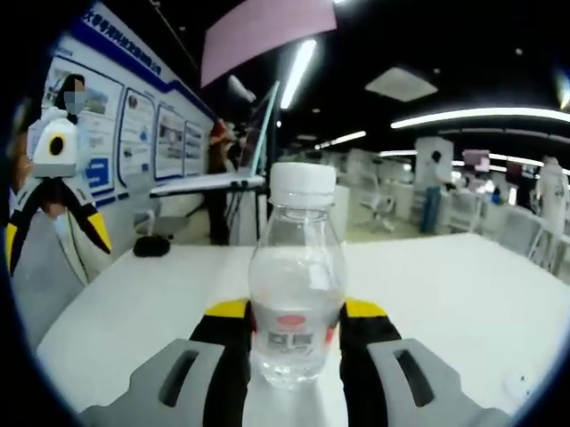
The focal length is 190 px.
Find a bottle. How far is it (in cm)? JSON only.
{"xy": [297, 271], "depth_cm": 8.7}
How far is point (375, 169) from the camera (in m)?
4.958
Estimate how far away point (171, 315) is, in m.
0.182
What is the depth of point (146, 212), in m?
1.249
